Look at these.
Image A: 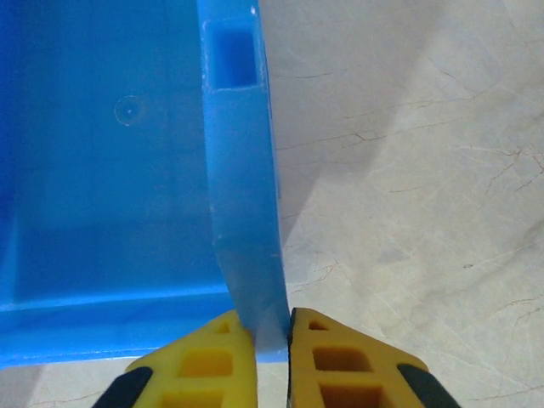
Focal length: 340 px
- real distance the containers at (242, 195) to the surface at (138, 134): 13.9 centimetres
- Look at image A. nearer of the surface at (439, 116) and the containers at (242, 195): the containers at (242, 195)
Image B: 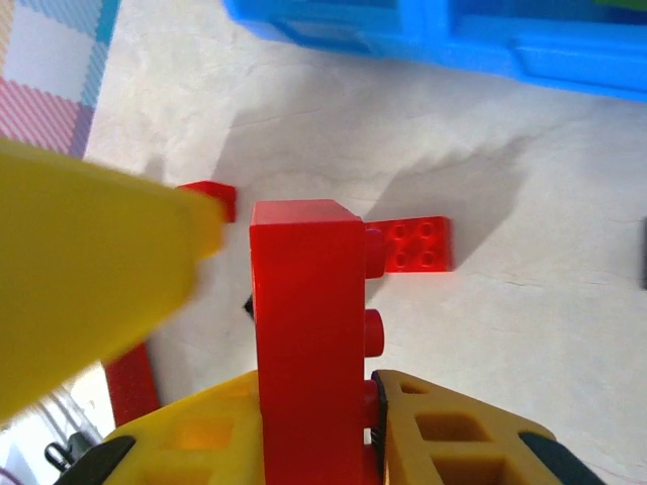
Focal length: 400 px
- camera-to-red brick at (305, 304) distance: 6.7 centimetres
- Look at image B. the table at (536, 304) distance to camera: 20.9 centimetres
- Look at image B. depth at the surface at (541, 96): 21.3 centimetres
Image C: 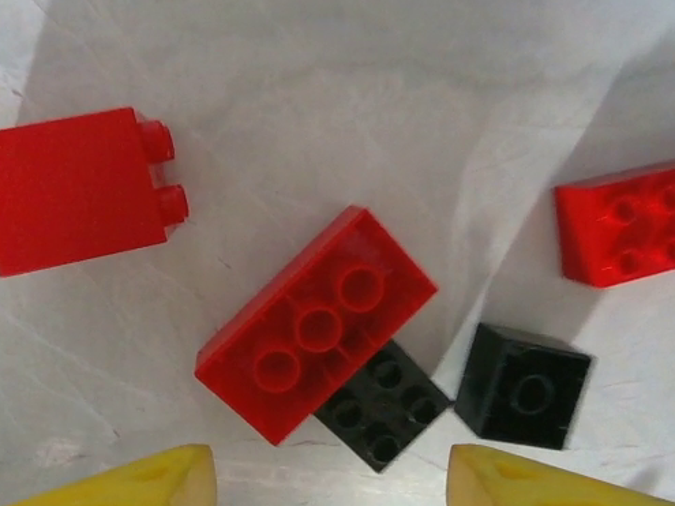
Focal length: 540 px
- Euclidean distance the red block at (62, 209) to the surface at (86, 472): 8.9 centimetres
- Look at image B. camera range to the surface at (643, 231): 18.6 centimetres
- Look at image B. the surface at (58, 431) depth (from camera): 50.2 centimetres
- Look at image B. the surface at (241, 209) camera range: 33.6 centimetres
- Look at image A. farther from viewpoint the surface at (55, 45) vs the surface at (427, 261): the surface at (55, 45)
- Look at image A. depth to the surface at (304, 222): 16.2 centimetres
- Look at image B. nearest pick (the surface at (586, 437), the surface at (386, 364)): the surface at (586, 437)
